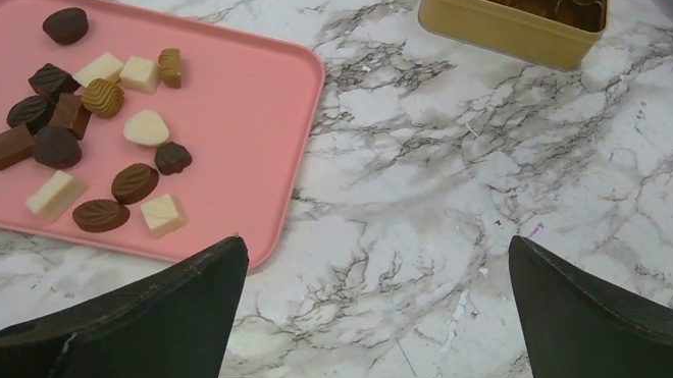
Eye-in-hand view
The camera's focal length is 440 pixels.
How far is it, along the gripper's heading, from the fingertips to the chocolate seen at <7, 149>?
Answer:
6.3 in
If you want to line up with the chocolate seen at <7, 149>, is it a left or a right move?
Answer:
left
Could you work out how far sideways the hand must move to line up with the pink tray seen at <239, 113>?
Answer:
left 5.2 in
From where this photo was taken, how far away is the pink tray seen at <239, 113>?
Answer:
15.4 in
